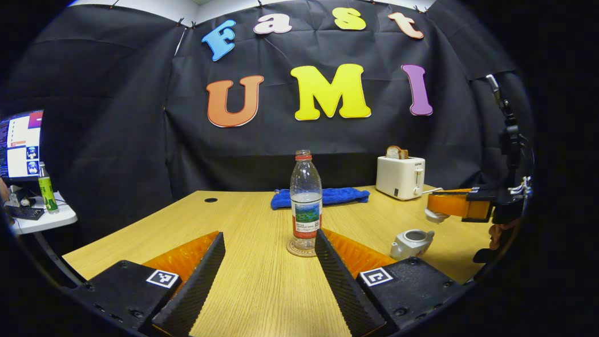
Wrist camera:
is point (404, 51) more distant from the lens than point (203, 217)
Yes.
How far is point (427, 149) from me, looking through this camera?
74.1 cm.
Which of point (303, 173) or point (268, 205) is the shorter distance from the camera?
Point (303, 173).
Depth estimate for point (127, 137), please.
52.2 cm.
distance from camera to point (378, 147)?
71.9 cm.
